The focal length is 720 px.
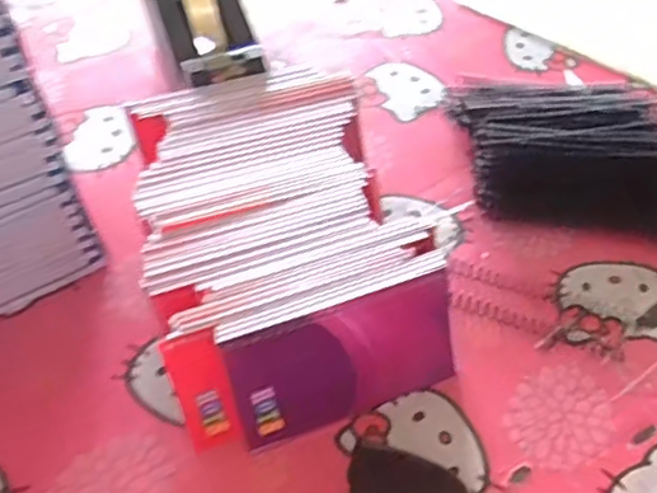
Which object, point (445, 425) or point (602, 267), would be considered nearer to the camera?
point (445, 425)

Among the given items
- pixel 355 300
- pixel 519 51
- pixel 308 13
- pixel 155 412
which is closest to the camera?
pixel 355 300

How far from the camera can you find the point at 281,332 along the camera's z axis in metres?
0.404

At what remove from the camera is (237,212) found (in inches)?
17.91

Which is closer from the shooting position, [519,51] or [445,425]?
[445,425]

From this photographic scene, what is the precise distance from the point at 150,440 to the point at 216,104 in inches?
8.68

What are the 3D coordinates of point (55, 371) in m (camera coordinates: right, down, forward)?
(-0.162, 0.074, 0.485)

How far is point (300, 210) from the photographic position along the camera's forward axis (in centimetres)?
45.4

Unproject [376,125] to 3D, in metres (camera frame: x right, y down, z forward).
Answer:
(0.042, -0.103, 0.599)

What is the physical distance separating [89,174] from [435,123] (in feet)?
0.897

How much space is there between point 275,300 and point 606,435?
0.690 ft

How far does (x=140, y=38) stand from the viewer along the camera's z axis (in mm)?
703

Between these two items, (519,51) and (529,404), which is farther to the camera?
(519,51)

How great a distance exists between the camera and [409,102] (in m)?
0.616

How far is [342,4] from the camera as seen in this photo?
725 millimetres

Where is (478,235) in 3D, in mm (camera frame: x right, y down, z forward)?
(111, -8, 520)

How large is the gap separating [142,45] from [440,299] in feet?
1.386

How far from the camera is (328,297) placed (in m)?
0.411

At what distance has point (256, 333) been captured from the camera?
15.68 inches

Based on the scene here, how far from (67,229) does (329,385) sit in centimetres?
20.3

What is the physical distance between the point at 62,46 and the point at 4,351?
1.095ft

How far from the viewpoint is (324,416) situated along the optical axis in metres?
0.439

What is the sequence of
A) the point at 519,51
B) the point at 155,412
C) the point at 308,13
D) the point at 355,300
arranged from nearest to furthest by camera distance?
the point at 355,300 → the point at 155,412 → the point at 519,51 → the point at 308,13
